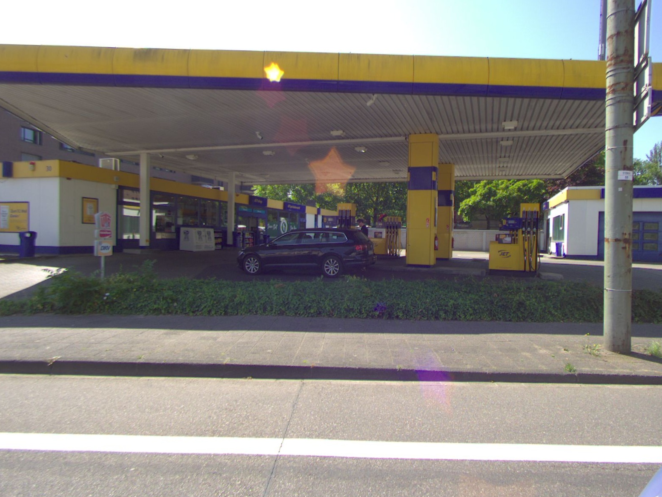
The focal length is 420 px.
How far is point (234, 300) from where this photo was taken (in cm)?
787

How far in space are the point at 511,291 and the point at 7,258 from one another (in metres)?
16.9

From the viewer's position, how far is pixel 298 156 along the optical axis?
19971 mm

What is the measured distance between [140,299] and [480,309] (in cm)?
629

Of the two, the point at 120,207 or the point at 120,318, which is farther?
the point at 120,207

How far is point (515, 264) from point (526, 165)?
10.1 metres

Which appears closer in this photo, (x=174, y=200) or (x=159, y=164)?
(x=159, y=164)

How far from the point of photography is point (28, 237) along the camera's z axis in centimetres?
1593

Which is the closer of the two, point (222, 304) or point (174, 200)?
point (222, 304)

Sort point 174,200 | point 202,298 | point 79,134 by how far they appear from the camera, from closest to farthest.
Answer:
point 202,298, point 79,134, point 174,200

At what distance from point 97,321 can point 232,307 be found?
86.1 inches

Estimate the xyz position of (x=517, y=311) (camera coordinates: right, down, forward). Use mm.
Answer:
(3385, 1100, 7566)

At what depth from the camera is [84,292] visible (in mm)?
7873

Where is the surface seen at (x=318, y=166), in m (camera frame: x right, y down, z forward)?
(-0.66, -4.34, 23.33)

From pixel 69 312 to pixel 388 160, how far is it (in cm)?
1588

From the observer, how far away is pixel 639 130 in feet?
18.0

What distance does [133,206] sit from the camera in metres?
20.1

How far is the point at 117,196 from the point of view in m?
19.2

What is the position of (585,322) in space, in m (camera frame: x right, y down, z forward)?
(4.50, 1.25, 7.31)

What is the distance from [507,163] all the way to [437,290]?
49.8ft

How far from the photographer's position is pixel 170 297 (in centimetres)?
796

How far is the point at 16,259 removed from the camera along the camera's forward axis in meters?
15.3

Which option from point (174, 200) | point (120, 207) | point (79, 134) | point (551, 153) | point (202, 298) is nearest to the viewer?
point (202, 298)
